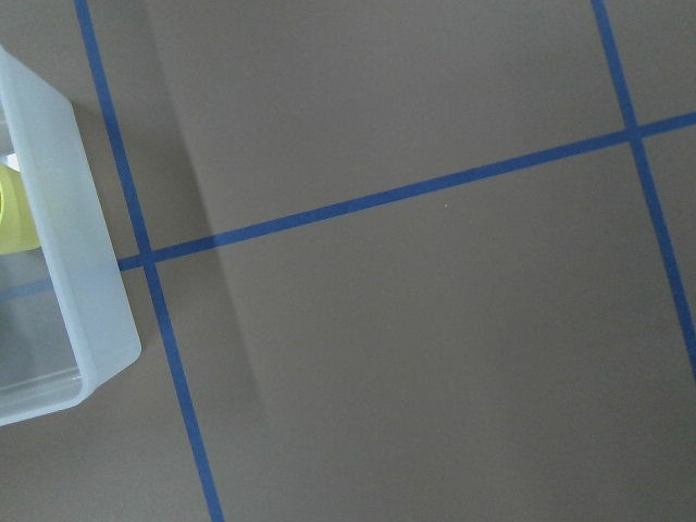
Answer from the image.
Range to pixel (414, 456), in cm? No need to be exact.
40 centimetres
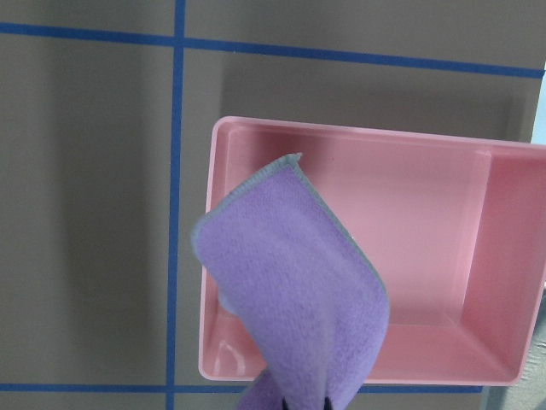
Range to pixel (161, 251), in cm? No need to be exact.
44 centimetres
